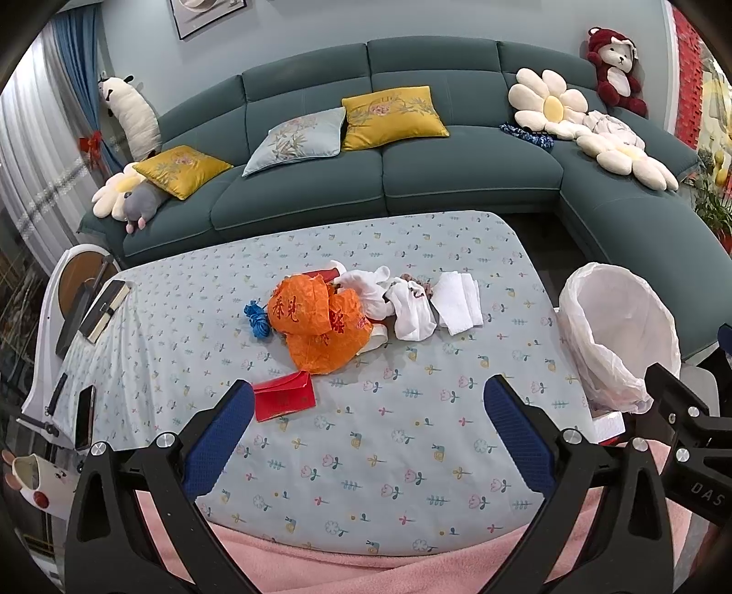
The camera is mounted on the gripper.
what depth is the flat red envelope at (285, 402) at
From the look of it, the flat red envelope at (285, 402) is 33.5 centimeters from the camera.
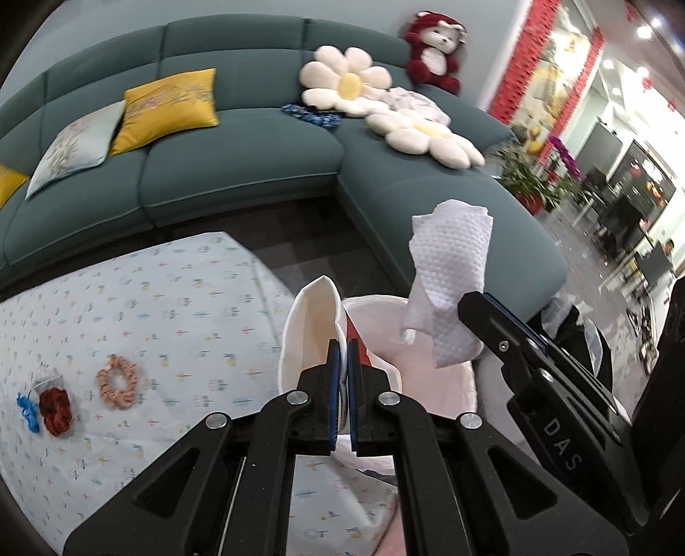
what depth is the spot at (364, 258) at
From the look of it, the spot at (364, 258) is 108.2 centimeters from the camera.
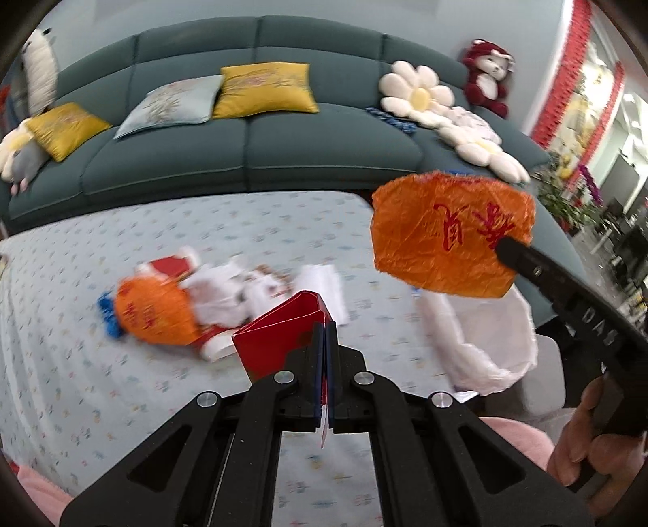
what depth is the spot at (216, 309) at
From the look of it, the spot at (216, 309) is 25.2 centimeters from the camera.
